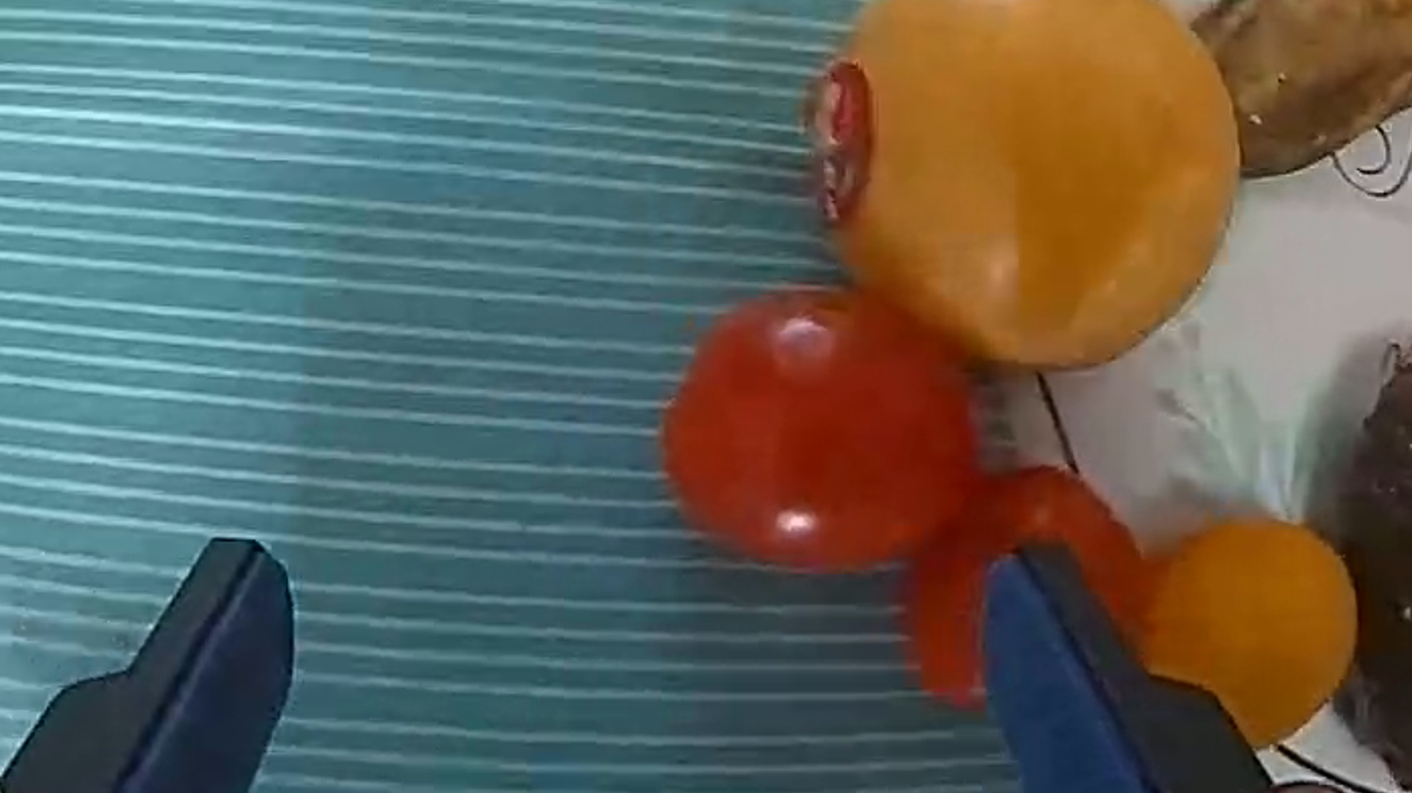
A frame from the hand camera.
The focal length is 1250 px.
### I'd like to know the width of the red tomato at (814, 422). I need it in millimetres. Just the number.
36

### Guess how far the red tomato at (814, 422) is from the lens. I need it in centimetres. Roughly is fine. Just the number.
13

